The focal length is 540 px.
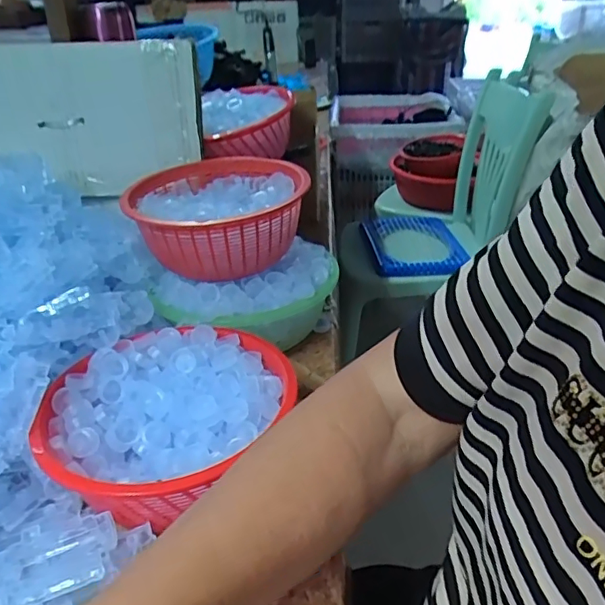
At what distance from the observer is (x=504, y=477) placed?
0.24 meters

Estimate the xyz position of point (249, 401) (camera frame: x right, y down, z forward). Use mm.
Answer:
(-39, 72, 395)

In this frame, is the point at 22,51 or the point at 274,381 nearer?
the point at 274,381

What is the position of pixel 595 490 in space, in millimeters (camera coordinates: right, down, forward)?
(104, 67, 192)

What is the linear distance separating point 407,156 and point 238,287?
151.2 cm

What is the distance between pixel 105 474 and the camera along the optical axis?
365 millimetres

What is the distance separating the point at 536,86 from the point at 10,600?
1.43 m

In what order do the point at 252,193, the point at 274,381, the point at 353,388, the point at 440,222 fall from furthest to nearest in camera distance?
1. the point at 440,222
2. the point at 252,193
3. the point at 274,381
4. the point at 353,388

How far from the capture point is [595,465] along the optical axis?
195 mm

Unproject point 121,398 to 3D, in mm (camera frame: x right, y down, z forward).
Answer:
(-137, 72, 410)

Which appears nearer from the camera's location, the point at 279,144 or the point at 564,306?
the point at 564,306

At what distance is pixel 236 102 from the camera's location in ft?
2.54

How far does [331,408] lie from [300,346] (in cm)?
29.0

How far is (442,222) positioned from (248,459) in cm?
160.2

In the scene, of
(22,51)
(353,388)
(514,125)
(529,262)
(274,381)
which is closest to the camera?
(529,262)

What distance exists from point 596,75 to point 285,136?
1.01 metres

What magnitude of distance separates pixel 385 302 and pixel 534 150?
483 millimetres

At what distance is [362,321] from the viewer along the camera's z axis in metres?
1.36

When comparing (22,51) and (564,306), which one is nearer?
(564,306)

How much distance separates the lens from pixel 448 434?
0.987 feet

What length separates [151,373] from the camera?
42.6 centimetres

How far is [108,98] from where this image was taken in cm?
65.3

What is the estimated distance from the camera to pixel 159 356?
1.438 feet
